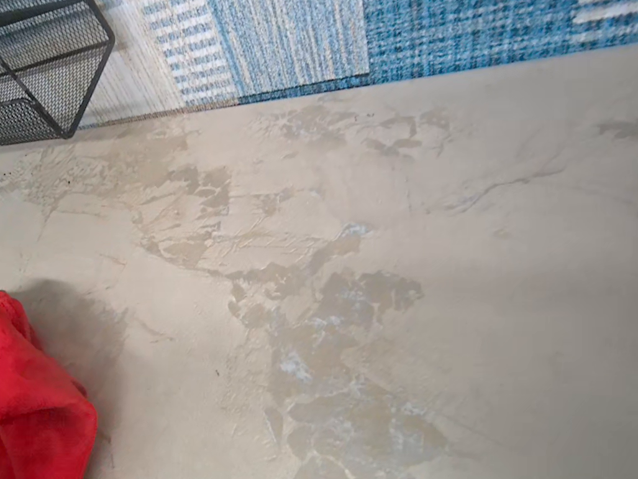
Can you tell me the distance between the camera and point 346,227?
1.051 ft

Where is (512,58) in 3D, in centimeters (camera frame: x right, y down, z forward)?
(14.3, -13.1, 40.3)

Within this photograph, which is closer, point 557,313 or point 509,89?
point 557,313

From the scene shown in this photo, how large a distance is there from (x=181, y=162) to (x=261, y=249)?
14.5cm

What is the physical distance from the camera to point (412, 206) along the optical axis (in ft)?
1.05

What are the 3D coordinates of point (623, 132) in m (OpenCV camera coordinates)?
(0.174, -0.057, 0.318)

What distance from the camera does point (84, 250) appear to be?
369 mm

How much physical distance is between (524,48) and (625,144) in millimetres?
122

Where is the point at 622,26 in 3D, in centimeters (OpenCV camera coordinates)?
(20.2, -13.7, 38.1)

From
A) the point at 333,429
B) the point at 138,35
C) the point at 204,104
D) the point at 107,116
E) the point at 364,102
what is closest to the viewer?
the point at 333,429

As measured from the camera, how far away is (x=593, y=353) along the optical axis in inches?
9.69

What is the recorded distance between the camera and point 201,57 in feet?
1.40

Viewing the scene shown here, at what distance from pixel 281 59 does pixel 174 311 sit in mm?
250

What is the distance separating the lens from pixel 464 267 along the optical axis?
0.29 metres

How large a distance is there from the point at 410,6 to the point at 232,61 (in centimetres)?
16.0

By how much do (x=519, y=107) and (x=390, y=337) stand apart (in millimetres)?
184

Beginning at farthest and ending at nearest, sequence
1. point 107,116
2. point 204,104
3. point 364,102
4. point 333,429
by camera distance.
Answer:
point 107,116 > point 204,104 > point 364,102 > point 333,429

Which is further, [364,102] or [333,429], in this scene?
[364,102]

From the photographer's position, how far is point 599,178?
30.3 centimetres

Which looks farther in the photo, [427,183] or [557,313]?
[427,183]

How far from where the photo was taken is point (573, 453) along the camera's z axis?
22.2 cm

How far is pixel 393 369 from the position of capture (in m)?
0.26

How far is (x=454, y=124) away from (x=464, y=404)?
0.19 metres
